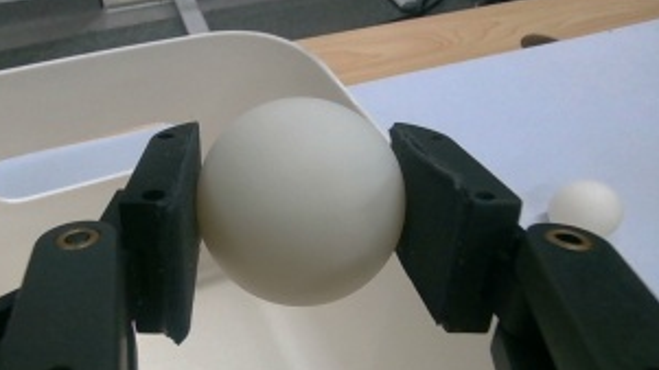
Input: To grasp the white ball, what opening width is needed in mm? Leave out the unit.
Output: 44
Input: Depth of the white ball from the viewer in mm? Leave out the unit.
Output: 97
